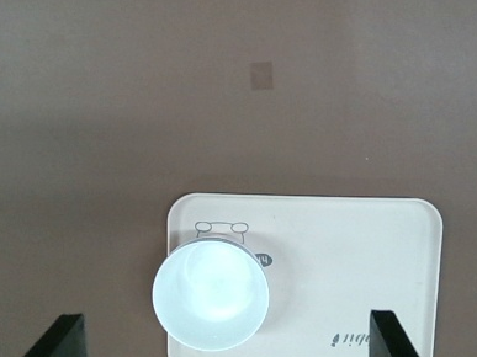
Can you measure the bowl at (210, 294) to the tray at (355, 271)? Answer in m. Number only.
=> 0.166
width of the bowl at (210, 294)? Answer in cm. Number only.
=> 11.7
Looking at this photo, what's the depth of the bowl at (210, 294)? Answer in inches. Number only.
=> 20.8
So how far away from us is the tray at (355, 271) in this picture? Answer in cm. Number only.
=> 54.2
